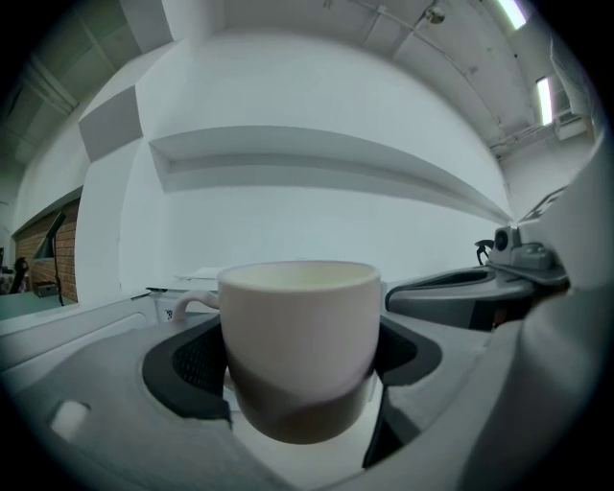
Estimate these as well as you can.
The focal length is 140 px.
Which one's further back, the spot at column 329, row 251 or the cup at column 299, row 340?
spot at column 329, row 251
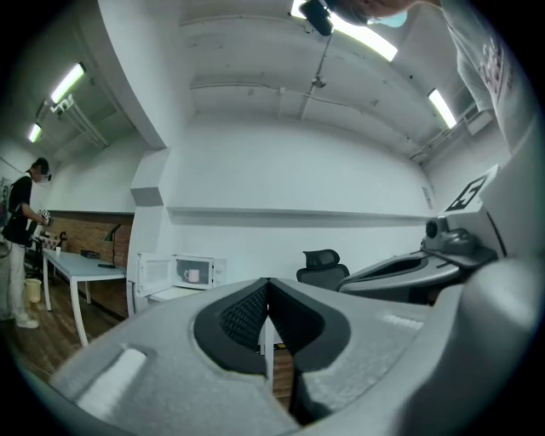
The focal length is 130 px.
Which one's further back, the spot at column 278, row 272 or the microwave at column 197, row 273?
spot at column 278, row 272
